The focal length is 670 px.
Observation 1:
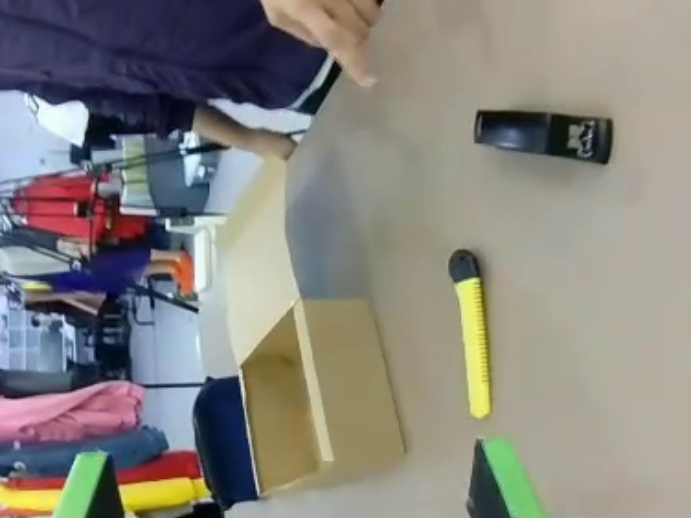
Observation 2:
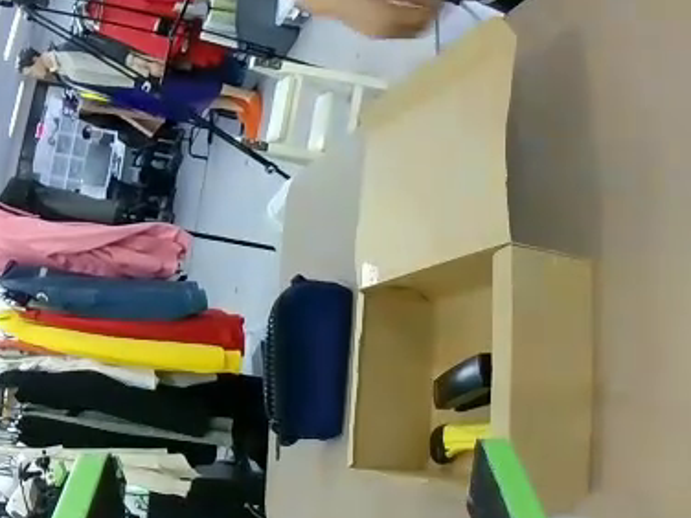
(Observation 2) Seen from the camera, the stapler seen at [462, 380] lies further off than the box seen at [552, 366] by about 0.08 meters.
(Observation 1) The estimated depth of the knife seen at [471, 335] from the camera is 0.57 meters.
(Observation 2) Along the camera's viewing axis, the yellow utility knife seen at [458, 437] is 0.60 meters out.
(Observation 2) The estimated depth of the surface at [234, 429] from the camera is 2.06 meters.
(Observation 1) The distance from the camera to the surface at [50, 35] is 0.75 meters.
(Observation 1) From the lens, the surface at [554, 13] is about 0.48 meters away.
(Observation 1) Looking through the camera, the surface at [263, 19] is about 0.82 meters away.
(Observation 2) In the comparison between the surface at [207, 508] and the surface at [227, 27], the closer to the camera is the surface at [207, 508].
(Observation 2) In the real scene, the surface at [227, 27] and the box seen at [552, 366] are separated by 4.07 meters, point to point.
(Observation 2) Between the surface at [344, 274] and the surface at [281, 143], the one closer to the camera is the surface at [344, 274].
